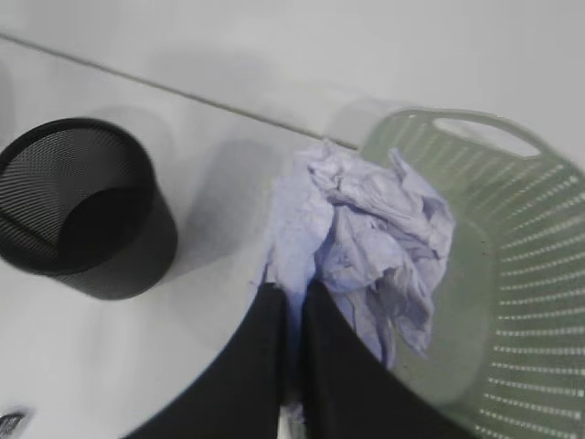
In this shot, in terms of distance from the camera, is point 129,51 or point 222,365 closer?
point 222,365

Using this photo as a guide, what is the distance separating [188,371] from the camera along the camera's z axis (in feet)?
0.973

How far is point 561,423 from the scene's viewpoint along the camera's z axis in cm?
23.5

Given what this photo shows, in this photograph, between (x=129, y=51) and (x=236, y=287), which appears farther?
(x=129, y=51)

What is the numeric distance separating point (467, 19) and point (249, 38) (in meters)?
0.200

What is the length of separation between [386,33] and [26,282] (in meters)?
0.347

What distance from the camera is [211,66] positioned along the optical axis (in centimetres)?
37.7

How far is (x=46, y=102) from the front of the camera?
1.158ft

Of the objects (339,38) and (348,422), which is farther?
(339,38)

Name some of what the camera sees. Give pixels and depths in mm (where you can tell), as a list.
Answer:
- paper (366, 229)
- basket (538, 273): 288 mm

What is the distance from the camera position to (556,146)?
14.75 inches

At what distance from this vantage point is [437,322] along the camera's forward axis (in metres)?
0.320

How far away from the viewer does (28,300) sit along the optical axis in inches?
11.89

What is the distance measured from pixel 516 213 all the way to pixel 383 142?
10.5 centimetres

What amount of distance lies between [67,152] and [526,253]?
29.3 cm

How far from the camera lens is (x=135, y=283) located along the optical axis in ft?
0.937

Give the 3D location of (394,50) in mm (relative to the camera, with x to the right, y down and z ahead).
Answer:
(87, -134, 397)

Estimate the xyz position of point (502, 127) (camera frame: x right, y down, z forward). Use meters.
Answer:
(0.172, -0.062, 0.377)
